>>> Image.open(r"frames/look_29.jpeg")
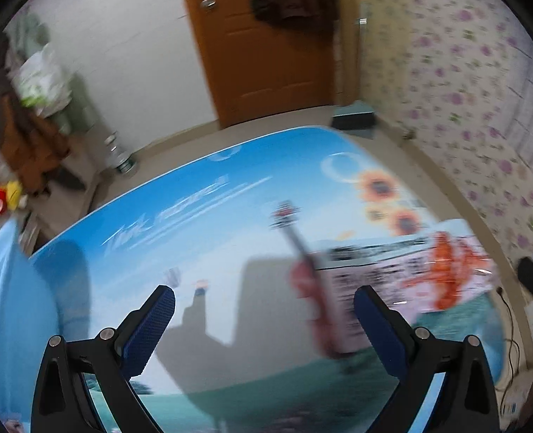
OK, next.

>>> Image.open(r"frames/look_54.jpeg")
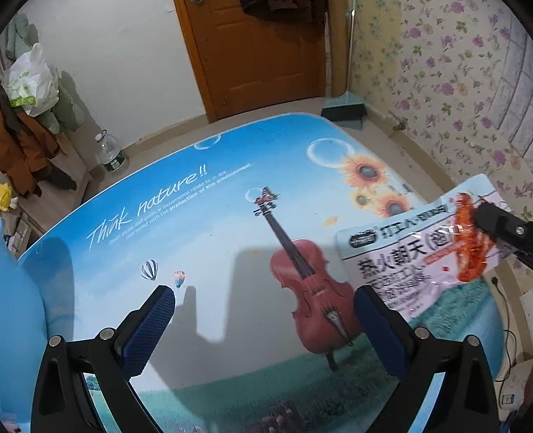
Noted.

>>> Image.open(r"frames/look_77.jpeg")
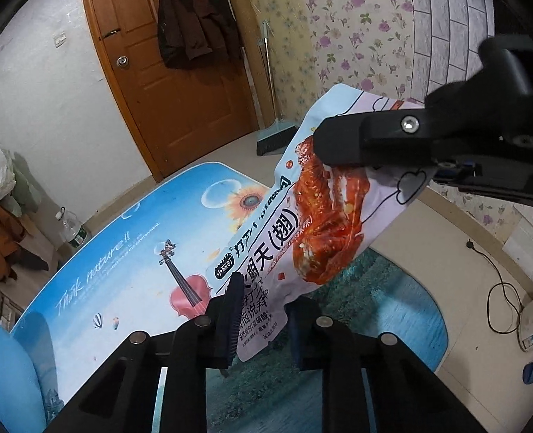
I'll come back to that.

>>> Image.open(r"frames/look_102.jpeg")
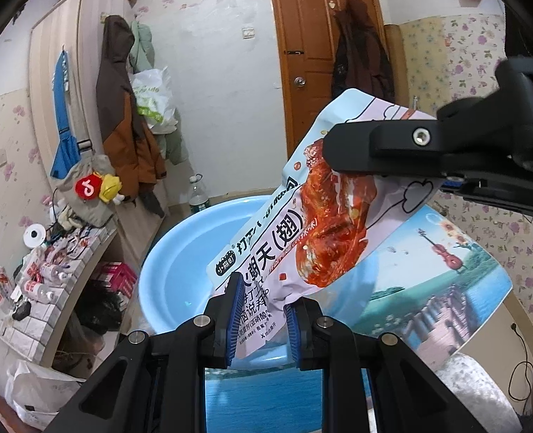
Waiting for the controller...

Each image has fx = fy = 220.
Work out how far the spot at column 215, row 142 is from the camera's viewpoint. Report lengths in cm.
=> 148.9 cm
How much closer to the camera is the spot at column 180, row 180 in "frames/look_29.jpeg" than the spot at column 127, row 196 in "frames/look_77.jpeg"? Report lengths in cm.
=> 107.0 cm
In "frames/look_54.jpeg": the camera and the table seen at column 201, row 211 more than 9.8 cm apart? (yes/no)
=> Yes
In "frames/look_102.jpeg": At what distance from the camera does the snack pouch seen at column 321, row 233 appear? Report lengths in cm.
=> 8.7 cm
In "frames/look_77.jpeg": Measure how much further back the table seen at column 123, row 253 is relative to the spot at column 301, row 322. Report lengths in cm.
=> 12.9 cm
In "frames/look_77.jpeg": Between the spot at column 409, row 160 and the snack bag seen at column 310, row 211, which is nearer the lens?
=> The spot at column 409, row 160
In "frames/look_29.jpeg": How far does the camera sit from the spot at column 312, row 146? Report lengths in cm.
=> 24.0 cm
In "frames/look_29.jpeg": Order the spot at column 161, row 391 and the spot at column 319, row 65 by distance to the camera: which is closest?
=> The spot at column 161, row 391
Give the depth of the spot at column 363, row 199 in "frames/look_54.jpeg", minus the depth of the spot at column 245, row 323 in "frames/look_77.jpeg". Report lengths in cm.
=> 4.9 cm
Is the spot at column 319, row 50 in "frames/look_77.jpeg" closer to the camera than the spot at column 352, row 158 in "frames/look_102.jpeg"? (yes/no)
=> No
